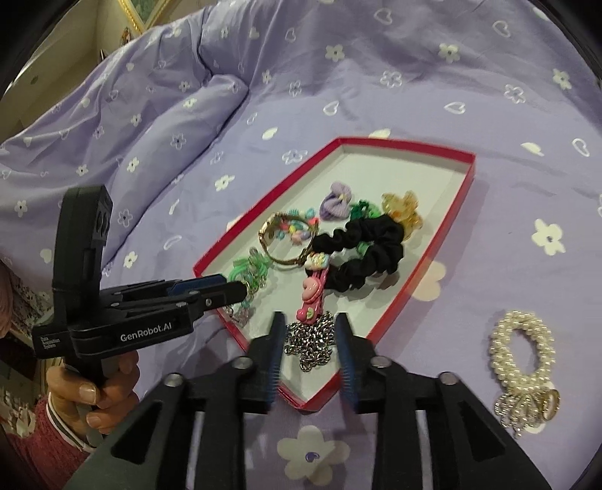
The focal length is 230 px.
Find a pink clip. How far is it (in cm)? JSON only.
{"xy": [312, 296], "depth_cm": 17.6}
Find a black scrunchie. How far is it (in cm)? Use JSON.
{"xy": [383, 256], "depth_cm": 15.9}
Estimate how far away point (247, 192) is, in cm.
35.1
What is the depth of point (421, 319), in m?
0.147
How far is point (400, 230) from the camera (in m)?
0.164
